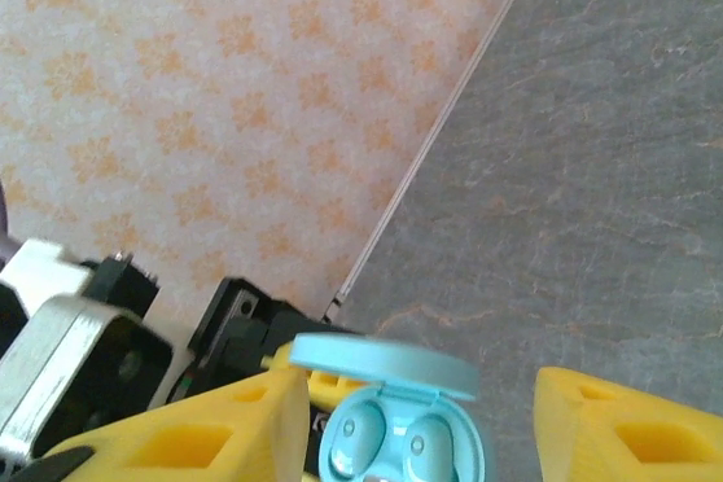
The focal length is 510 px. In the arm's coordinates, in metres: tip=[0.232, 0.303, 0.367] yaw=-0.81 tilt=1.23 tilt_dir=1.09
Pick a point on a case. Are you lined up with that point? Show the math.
Case: at (402, 445)
Where the gripper would land if lowered vertically: right of the image
Gap right in the image ≈ -0.051 m
Gap up in the image ≈ 0.004 m
Image right, in the arm's axes = (cos(yaw), sin(yaw)) = (cos(-0.81), sin(-0.81)) = (0.689, -0.724)
Image up, in the arm's axes = (-sin(yaw), cos(yaw)) = (0.724, 0.689)
Move = gap right × image right + gap up × image up = -0.051 × (0.689, -0.724) + 0.004 × (0.724, 0.689) = (-0.032, 0.040) m
Goal = tip + move = (0.232, 0.303) + (-0.032, 0.040) = (0.200, 0.343) m
Distance to move = √((-0.032)² + 0.040²) = 0.051 m
Lined up (within 0.02 m)? 0.051 ≥ 0.02, so no
